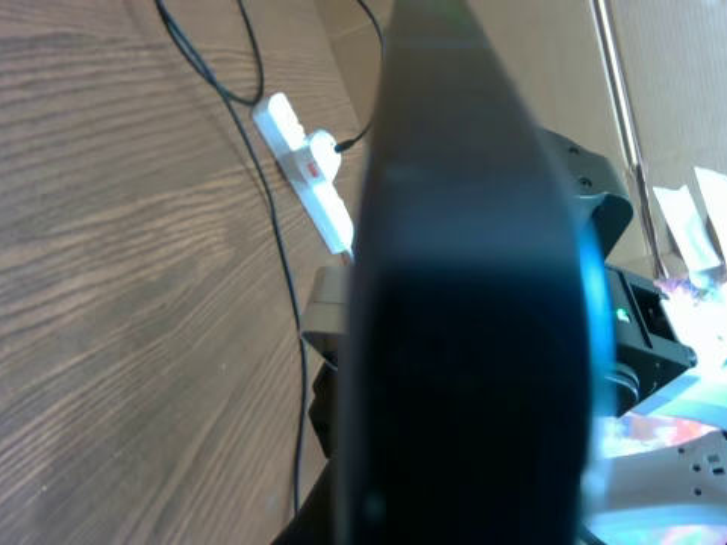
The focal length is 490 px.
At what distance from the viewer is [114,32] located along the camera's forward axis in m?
0.38

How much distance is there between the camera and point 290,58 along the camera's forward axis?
2.274ft

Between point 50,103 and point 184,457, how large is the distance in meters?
0.24

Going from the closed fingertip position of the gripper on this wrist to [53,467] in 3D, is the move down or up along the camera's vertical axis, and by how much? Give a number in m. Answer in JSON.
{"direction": "down", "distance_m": 0.066}

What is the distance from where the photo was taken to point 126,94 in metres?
0.38

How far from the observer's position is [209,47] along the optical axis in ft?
1.66

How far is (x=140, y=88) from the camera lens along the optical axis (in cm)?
39.2

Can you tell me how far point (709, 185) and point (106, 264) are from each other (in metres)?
0.91

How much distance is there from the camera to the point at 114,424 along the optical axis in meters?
0.30

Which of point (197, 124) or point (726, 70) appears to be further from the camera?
point (726, 70)

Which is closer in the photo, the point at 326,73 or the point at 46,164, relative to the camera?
the point at 46,164

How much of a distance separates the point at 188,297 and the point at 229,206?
0.11 m

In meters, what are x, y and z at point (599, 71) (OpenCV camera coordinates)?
(0.390, -0.332, 0.790)

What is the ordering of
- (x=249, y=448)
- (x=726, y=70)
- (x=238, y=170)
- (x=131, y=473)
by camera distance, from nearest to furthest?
1. (x=131, y=473)
2. (x=249, y=448)
3. (x=238, y=170)
4. (x=726, y=70)

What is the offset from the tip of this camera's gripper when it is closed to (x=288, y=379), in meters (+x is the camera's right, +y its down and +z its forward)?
(-0.075, 0.068, 0.379)

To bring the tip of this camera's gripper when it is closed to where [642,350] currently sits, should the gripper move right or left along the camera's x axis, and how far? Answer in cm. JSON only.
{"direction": "right", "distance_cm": 13.2}

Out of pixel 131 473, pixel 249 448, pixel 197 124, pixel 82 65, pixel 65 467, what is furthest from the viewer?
pixel 197 124

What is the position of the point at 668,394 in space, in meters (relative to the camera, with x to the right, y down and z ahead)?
(0.170, 0.068, 0.263)

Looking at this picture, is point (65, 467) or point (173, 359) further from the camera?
point (173, 359)

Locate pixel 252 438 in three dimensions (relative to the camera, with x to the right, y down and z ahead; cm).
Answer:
(-9.0, 13.5, 40.3)

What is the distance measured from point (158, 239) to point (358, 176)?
0.50 m

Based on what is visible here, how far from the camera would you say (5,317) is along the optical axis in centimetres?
25.6

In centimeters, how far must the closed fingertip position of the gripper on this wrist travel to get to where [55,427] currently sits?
24.0

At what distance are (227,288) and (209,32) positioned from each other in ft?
0.91

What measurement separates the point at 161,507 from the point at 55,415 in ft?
0.30

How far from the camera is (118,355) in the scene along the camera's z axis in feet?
1.02

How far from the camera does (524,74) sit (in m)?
0.82
